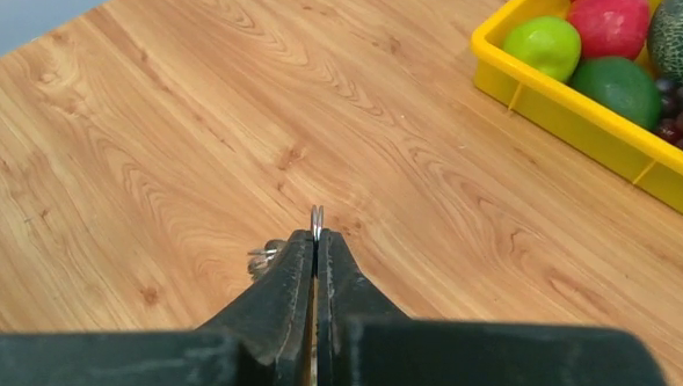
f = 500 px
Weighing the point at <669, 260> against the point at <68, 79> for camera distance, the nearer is the point at <669, 260>.
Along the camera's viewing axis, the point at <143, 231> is 41.5 centimetres out.
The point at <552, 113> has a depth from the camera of 45.4 centimetres.
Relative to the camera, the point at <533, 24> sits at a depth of 45.7 centimetres.
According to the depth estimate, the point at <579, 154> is 46.7 centimetres from the camera.
